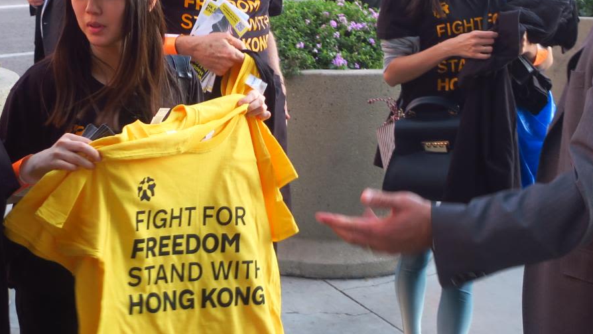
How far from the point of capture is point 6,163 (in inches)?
87.5

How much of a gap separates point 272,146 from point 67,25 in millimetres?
653

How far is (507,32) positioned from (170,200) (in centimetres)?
158

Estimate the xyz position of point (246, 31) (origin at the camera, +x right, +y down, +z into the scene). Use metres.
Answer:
(-0.18, -0.47, 3.44)

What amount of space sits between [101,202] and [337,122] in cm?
333

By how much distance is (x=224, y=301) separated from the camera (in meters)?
2.48

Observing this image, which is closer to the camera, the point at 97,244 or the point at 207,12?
the point at 97,244

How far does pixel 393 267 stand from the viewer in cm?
553

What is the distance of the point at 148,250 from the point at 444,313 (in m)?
1.70

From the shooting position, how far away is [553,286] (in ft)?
7.80

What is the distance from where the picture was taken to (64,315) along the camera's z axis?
100 inches

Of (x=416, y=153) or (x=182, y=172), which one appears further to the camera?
(x=416, y=153)

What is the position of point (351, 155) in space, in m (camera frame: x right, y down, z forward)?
(0.30, -0.07, 5.53)

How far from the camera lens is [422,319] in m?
4.86

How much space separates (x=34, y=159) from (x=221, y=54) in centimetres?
80

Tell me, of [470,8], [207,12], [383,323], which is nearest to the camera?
[207,12]

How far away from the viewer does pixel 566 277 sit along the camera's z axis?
2.33 metres

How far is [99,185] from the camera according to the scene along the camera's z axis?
89.8 inches

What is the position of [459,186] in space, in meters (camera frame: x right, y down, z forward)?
(0.57, 0.07, 3.55)

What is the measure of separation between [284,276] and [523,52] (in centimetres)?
227

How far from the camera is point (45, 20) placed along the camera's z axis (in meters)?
5.13

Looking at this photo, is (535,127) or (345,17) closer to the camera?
(535,127)

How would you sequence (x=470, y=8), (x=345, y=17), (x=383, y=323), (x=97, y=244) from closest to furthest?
1. (x=97, y=244)
2. (x=470, y=8)
3. (x=383, y=323)
4. (x=345, y=17)
